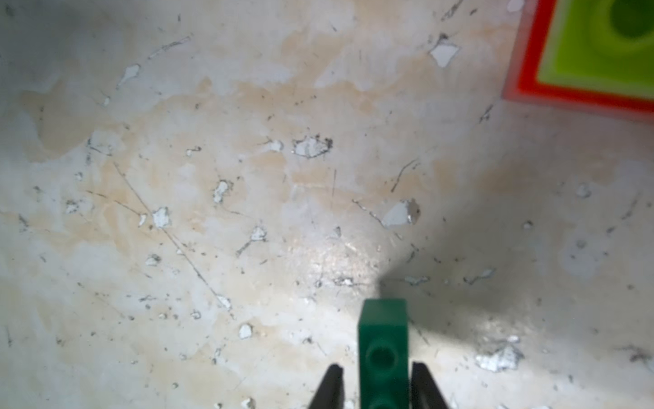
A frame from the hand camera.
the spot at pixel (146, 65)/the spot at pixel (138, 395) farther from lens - The spot at pixel (138, 395)
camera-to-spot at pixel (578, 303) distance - 89 millimeters
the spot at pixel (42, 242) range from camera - 173 millimeters
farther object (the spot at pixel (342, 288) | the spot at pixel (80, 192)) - The spot at pixel (80, 192)
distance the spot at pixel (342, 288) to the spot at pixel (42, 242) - 157 millimeters
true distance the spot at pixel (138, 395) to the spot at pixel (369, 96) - 185 millimeters
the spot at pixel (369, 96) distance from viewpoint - 101 millimeters
